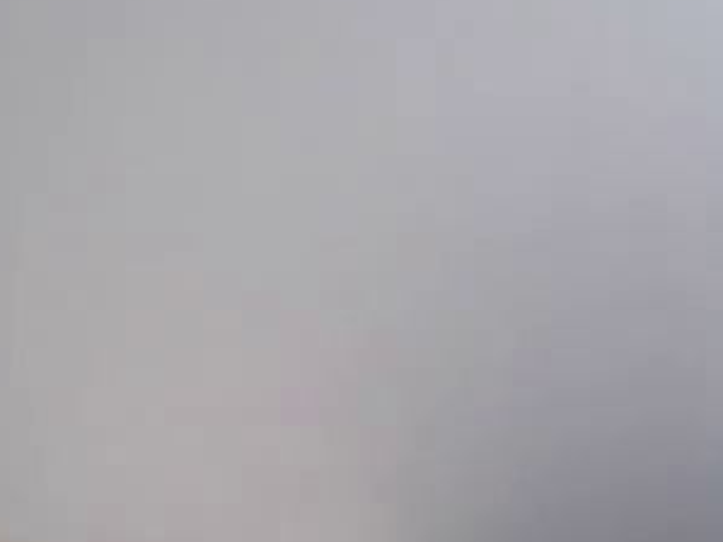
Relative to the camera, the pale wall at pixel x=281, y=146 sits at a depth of 27 inches.
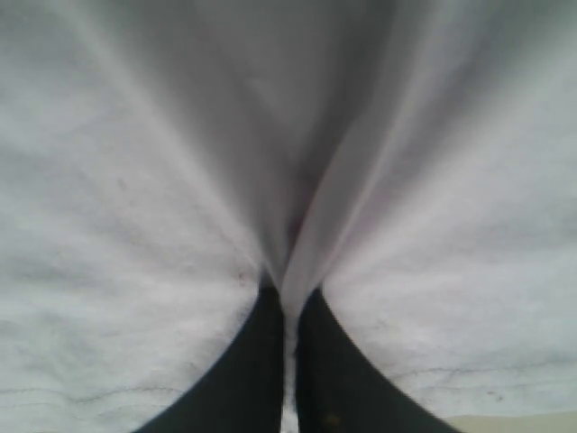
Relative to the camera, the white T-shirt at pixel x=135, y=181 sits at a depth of 4 inches.
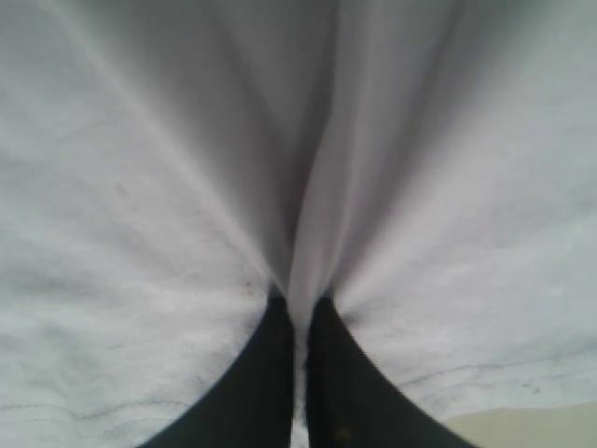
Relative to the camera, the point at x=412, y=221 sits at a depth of 4 inches.
